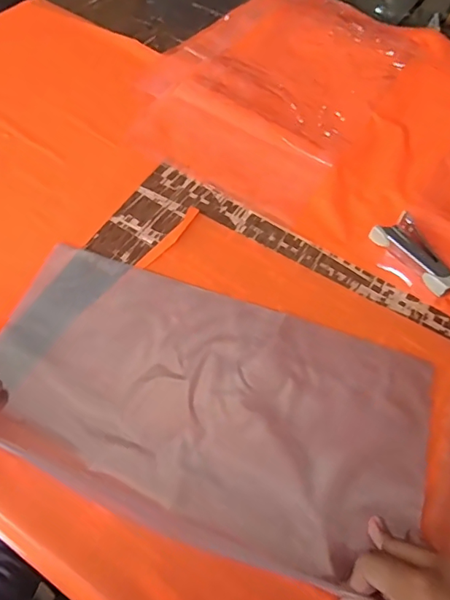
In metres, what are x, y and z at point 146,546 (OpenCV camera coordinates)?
(-0.055, 0.171, 0.341)

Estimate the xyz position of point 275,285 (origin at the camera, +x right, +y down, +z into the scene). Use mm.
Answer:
(47, -15, 459)

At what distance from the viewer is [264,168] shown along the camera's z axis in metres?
0.532

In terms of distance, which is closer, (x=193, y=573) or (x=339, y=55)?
(x=193, y=573)

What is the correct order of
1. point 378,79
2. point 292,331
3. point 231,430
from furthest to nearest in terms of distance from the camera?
1. point 378,79
2. point 292,331
3. point 231,430

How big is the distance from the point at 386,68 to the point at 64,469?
621 mm

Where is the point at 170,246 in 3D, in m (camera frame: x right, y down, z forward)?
(-0.054, -0.053, 0.469)

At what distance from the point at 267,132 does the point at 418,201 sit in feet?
0.603

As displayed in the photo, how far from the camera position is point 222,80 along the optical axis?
60.4 cm

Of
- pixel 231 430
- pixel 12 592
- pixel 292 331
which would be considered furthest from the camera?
pixel 12 592

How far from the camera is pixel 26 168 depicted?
20.45 inches

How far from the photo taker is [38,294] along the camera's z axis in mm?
423

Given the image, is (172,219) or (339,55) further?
(339,55)

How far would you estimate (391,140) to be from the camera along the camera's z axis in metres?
0.578

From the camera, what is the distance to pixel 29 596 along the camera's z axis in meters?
0.552

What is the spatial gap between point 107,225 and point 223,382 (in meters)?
0.198

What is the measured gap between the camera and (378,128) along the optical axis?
1.918 ft

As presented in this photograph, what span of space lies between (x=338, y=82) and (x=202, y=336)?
40.5 centimetres

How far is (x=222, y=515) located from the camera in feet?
1.154

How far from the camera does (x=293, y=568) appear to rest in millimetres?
339

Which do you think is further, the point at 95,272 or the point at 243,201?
the point at 243,201

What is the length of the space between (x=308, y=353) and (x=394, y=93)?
0.398 m

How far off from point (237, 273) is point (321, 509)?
212mm
